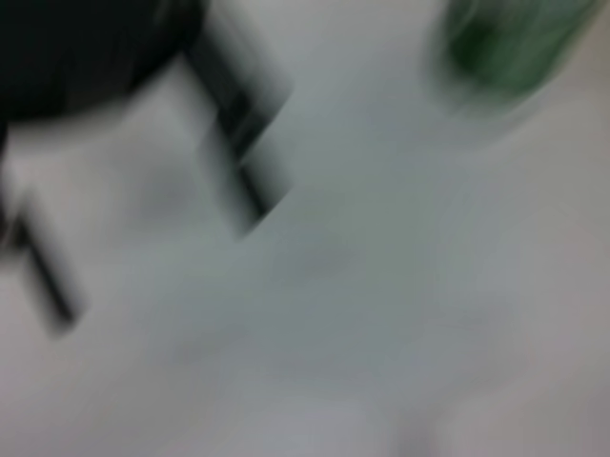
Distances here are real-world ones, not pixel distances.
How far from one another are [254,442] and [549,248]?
152 millimetres

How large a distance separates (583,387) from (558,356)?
0.01 m

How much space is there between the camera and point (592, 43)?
0.962ft

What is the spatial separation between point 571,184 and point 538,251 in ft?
0.12

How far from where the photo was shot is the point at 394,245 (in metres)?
0.26

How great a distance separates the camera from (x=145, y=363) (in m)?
0.25

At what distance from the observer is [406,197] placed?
26.8 centimetres

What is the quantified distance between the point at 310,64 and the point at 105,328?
0.533 feet

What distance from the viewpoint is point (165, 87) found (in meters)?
0.30

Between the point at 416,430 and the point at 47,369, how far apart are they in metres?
0.16

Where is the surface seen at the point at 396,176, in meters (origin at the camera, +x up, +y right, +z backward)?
(0.025, 0.040, -0.271)

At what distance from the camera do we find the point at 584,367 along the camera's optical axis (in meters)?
0.24

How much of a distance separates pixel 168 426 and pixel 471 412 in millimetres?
125

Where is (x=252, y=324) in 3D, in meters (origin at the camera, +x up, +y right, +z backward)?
(-0.042, -0.026, -0.254)

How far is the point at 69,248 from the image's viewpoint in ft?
0.90

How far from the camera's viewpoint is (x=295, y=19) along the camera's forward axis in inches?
12.25

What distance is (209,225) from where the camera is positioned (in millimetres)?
270

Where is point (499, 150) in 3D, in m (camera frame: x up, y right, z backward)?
(0.037, 0.089, -0.273)
